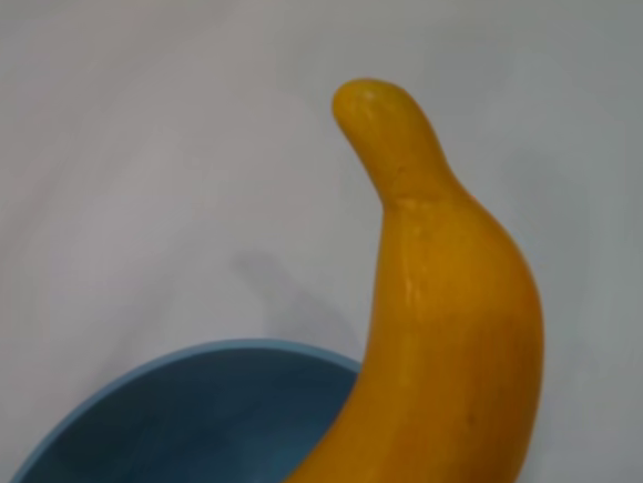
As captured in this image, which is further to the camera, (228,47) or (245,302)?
(228,47)

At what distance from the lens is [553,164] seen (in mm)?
275

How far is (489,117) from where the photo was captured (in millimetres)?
292

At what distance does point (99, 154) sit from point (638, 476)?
268 mm

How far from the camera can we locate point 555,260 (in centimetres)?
25.6

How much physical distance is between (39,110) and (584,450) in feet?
0.987

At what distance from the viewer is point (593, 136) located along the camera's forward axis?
277 millimetres

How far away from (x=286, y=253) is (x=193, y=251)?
0.042m

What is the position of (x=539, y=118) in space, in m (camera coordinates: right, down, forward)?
(0.093, -0.053, 0.286)

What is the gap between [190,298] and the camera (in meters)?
0.284

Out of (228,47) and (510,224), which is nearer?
(510,224)

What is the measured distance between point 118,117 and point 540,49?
205 millimetres

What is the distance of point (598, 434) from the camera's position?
0.739 feet

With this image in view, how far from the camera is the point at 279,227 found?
0.291 meters

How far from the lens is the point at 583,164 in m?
0.272

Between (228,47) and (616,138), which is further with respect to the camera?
(228,47)

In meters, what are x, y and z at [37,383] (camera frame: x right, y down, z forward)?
(-0.117, 0.059, 0.282)
